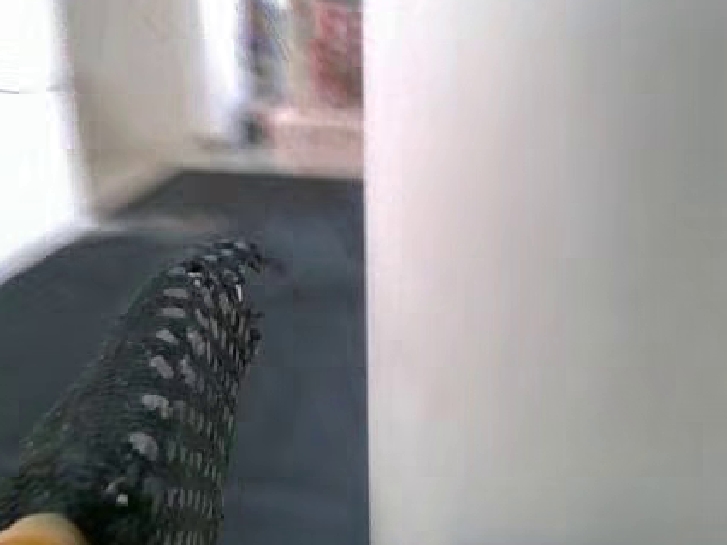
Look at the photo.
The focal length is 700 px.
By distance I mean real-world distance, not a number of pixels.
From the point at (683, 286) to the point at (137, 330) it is 5cm.
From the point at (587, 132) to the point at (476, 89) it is 1cm.
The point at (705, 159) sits 5cm from the camera.
